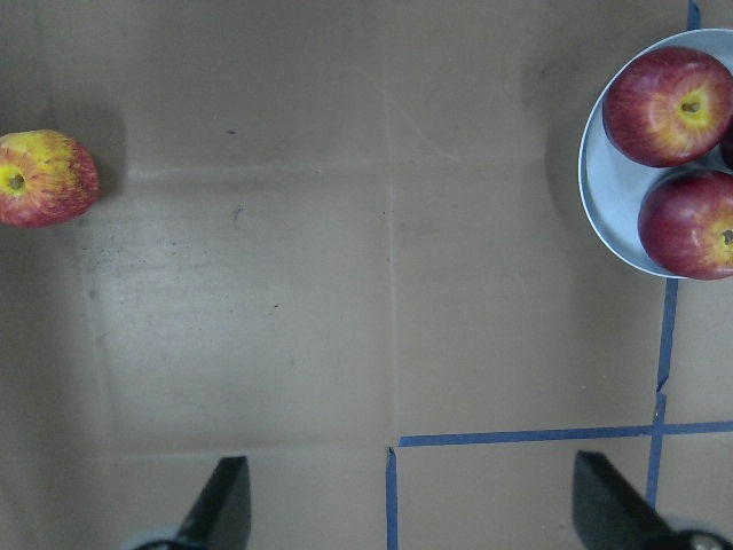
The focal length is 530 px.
<question>Compute the x-y correction (end-effector frame, no approach) needed to point the gripper at the apple at (x=668, y=105). (Unit: centimeters) Use a full sentence.</question>
<answer>The end effector points straight at the apple at (x=668, y=105) after shifting 17.4 cm to the right and 14.6 cm up.</answer>
<question>Looking down the gripper's axis, how far ahead of the tips is the apple at (x=668, y=105)? (Unit: centimeters) Use a full sentence.</question>
<answer>The forward offset of the apple at (x=668, y=105) from the gripper's fingertips along the gripper's axis is 19.0 cm.</answer>
